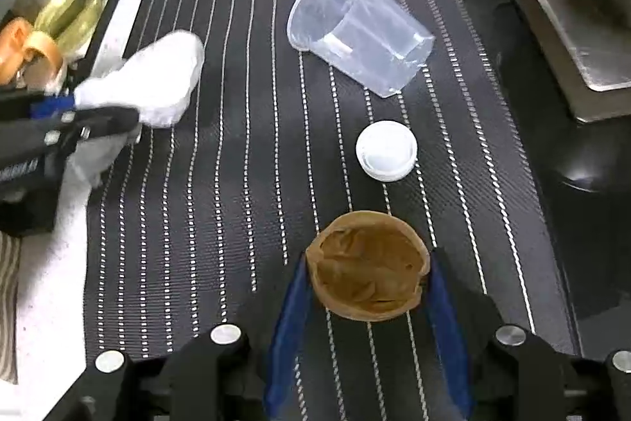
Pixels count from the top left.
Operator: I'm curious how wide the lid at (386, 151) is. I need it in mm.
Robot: It measures about 33 mm.
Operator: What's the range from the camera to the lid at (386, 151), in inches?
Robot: About 8.5 in.
